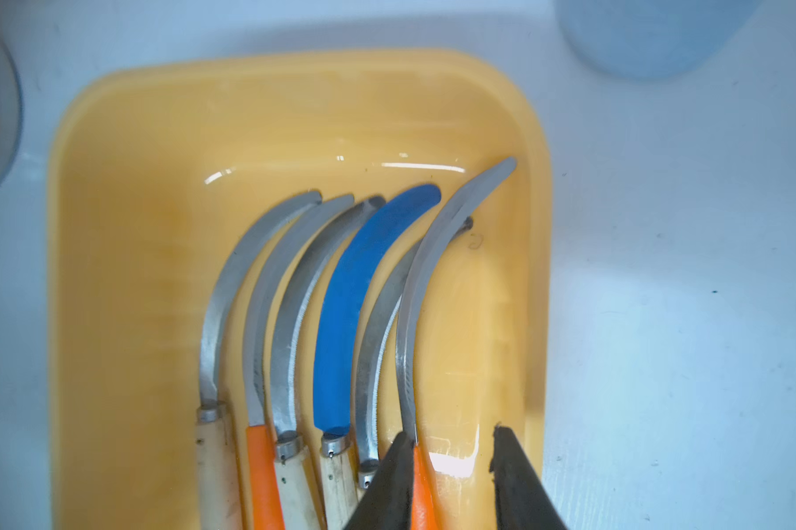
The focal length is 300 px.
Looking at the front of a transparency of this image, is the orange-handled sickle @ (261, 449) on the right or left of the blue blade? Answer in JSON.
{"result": "left"}

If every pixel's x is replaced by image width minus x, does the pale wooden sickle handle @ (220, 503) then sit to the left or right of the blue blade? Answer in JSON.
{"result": "right"}

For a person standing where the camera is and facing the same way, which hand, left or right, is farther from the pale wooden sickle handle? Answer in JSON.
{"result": "right"}

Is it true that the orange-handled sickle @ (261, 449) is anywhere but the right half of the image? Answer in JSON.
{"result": "yes"}

